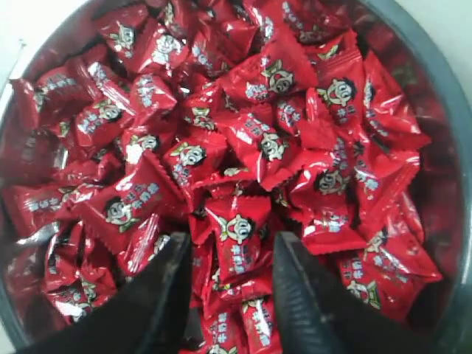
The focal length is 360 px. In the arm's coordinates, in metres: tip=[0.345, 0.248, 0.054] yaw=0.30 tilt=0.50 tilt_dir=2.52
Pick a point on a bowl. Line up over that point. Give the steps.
Bowl: pixel (441, 188)
Going straight down, the gripper lands at: (263, 236)
Gap right in the image ≈ 0.070 m
Gap up in the image ≈ 0.024 m
Image right, in the arm's axes = (cos(yaw), sin(yaw)) = (cos(0.30), sin(0.30)) = (0.955, 0.296)
Image up, in the arm's axes = (-sin(yaw), cos(yaw)) = (-0.296, 0.955)
Move = gap right * image right + gap up * image up = 0.070 * (0.955, 0.296) + 0.024 * (-0.296, 0.955) = (0.060, 0.044) m
Target = tip + move = (0.345, 0.248) + (0.060, 0.044) = (0.405, 0.292) m
Distance to move = sqrt(0.060^2 + 0.044^2) = 0.074 m
Lined up already (within 0.02 m)? 0.074 >= 0.02, so no
